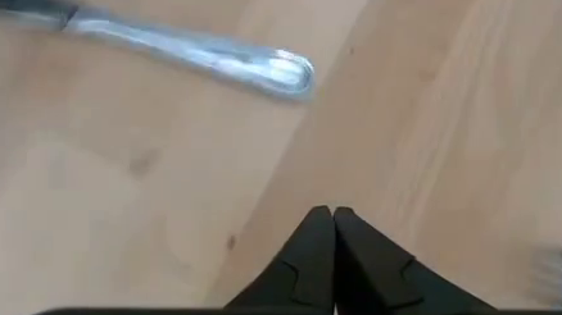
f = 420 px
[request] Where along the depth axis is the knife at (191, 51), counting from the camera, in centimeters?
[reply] 18.4 cm
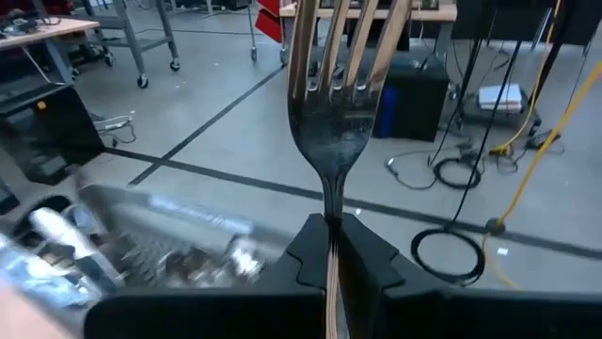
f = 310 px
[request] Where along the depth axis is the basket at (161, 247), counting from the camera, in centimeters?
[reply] 29.2 cm
